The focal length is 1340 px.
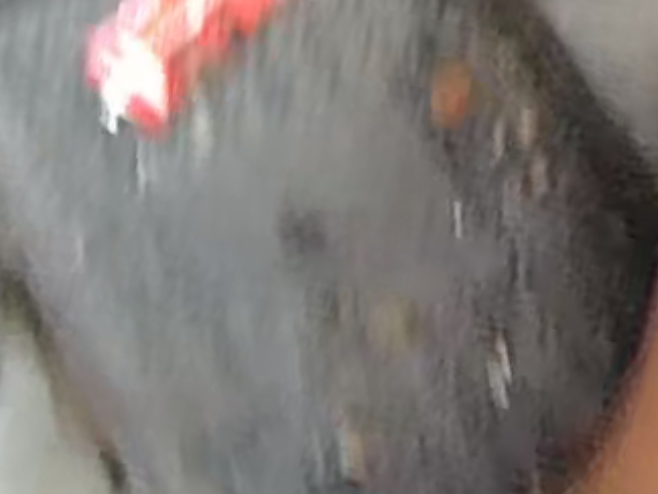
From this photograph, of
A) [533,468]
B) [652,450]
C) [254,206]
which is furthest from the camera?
[254,206]

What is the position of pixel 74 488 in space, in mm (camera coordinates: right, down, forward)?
(-133, 126, 718)

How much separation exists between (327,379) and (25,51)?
23.8cm

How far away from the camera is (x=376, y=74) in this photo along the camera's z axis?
2.336ft

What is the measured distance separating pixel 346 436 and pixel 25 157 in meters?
0.22

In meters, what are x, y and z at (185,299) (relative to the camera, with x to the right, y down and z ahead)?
(-0.072, 0.027, 0.684)

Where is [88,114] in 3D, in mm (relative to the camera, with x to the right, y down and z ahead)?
(-124, -69, 709)

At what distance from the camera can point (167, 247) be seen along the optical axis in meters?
0.69

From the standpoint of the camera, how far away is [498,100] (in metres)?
0.70

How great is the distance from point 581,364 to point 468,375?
5.6 centimetres

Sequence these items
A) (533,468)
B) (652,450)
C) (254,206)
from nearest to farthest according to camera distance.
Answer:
(652,450) < (533,468) < (254,206)

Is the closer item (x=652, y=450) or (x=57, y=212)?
(x=652, y=450)

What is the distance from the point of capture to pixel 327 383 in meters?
0.67

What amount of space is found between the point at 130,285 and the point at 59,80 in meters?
0.12

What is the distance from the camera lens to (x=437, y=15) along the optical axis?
71.9 centimetres

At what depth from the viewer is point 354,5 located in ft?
2.36

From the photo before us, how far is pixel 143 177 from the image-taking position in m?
0.70

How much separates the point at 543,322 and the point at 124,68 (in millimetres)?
241

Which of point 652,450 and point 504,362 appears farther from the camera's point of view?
point 504,362

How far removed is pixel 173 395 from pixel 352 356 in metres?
0.09

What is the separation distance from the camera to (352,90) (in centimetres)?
70.9

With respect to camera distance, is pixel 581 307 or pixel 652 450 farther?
pixel 581 307

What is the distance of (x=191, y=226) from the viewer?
2.284 ft
